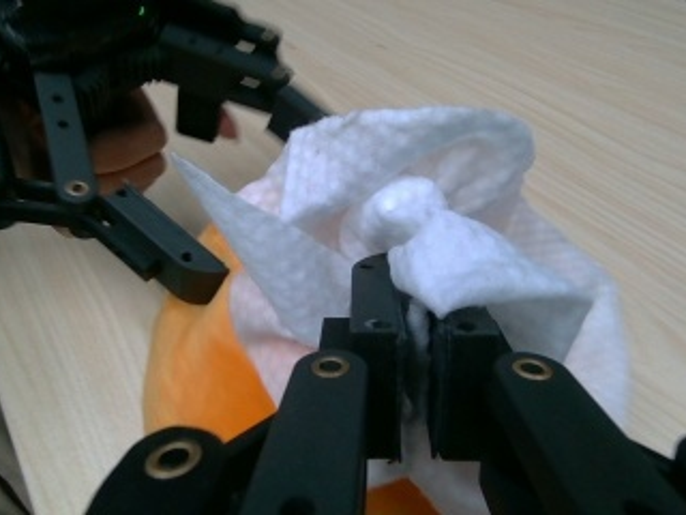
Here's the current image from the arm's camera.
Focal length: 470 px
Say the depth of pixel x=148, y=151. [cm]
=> 20.6 centimeters
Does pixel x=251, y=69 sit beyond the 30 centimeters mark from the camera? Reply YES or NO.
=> NO
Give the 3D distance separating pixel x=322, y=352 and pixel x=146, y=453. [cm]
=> 2.7 centimeters
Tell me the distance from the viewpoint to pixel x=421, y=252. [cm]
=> 9.1 centimeters
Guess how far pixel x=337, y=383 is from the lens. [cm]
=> 6.5 centimeters
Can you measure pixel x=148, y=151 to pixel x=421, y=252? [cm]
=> 15.9 centimeters
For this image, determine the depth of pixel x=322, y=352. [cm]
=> 7.3 centimeters
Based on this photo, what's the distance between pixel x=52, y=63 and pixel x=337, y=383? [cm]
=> 15.3 centimeters
